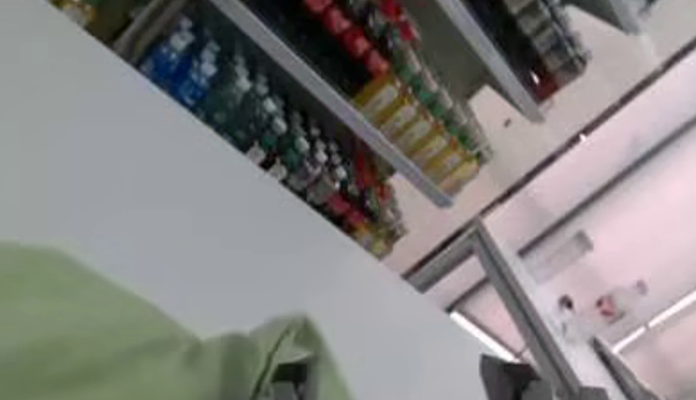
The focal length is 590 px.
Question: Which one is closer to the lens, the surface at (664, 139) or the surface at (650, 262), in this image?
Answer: The surface at (664, 139) is closer.

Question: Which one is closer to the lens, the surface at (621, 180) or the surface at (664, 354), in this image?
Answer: The surface at (621, 180) is closer.

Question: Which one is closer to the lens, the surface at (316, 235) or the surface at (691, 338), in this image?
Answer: The surface at (316, 235) is closer.

